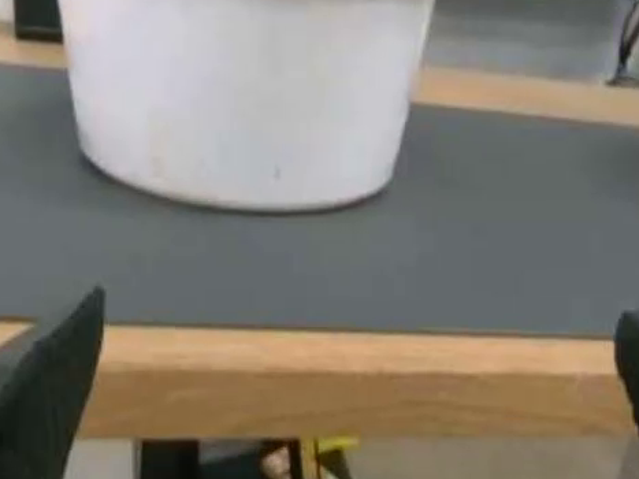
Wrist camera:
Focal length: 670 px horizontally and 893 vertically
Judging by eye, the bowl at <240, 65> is 319 mm from the camera.
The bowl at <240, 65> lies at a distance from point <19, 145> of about 169 mm.
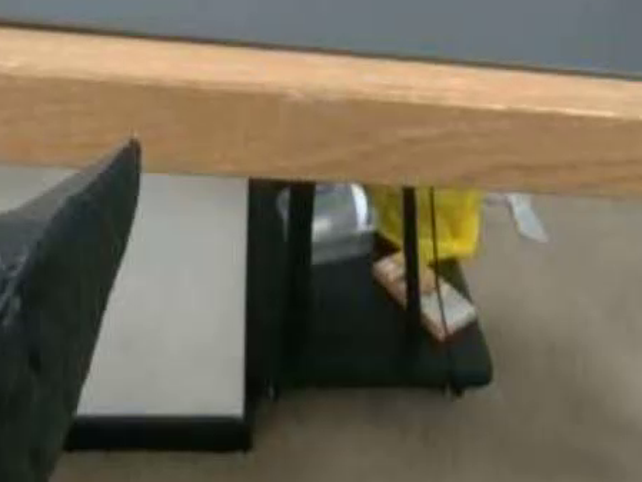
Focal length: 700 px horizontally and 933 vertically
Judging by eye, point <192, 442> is 1158 mm from the camera.
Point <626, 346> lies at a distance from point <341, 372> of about 626 mm.
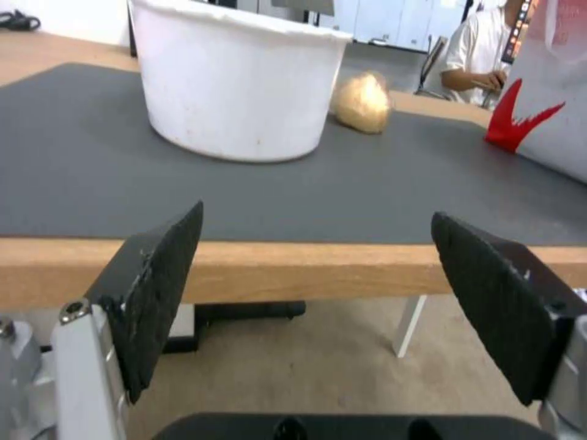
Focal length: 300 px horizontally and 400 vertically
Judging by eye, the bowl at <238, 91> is 252 mm from the camera.
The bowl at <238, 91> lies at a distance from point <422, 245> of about 179 mm.
